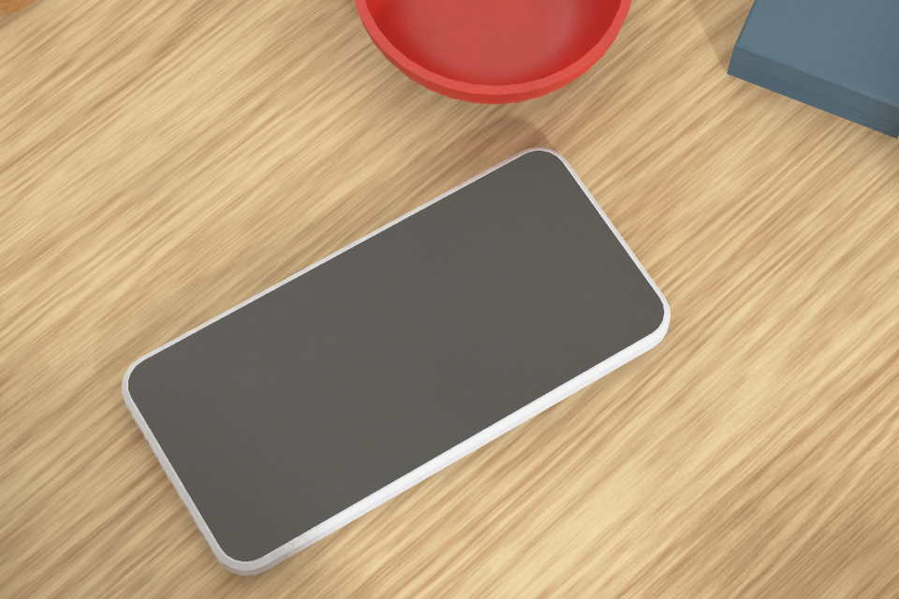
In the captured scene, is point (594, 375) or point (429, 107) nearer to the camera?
point (594, 375)

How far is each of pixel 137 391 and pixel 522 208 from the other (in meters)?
0.124

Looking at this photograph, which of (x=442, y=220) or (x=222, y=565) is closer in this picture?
(x=222, y=565)

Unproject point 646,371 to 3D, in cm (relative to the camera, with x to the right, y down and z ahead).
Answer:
(5.7, 2.1, 59.9)

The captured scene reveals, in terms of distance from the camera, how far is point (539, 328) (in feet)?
1.952

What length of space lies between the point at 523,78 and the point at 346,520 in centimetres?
14.9

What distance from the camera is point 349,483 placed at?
575mm

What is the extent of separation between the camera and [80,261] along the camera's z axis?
2.001ft

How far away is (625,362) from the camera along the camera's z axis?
59.7cm

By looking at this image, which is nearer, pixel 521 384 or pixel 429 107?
pixel 521 384

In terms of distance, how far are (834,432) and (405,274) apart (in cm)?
13.1

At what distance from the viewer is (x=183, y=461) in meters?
0.577

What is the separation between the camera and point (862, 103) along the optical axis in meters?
0.621

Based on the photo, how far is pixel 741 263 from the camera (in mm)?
613

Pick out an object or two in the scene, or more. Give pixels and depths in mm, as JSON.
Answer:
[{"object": "phone", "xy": [392, 358], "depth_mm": 590}]

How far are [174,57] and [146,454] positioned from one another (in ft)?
0.424

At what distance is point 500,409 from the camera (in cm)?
58.4

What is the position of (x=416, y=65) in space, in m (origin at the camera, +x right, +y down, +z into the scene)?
(-0.010, -0.068, 0.607)
